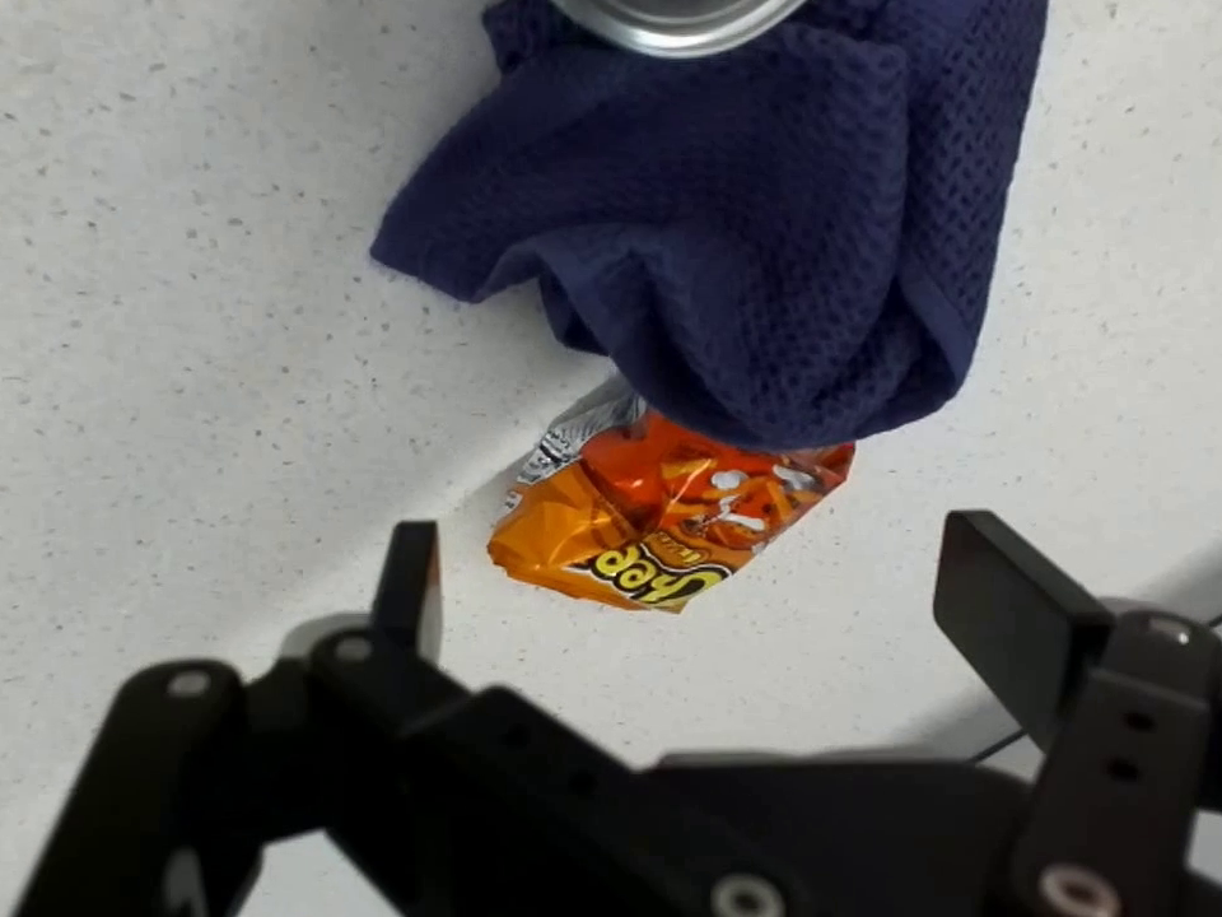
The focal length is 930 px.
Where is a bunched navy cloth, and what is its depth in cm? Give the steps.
Position in the image: (749, 218)
Opposite edges: (379, 227), (1002, 227)
Size in pixels = 1002 - 379 = 623 px
Actual size: about 15.6 cm
Distance from the camera = focal length * actual size / size in pixels = 930 * 15.6 / 623 = 23.3 cm
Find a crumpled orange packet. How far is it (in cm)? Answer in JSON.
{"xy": [667, 515], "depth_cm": 29.6}
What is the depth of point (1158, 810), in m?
0.080
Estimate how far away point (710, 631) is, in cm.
42.6
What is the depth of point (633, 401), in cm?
29.3
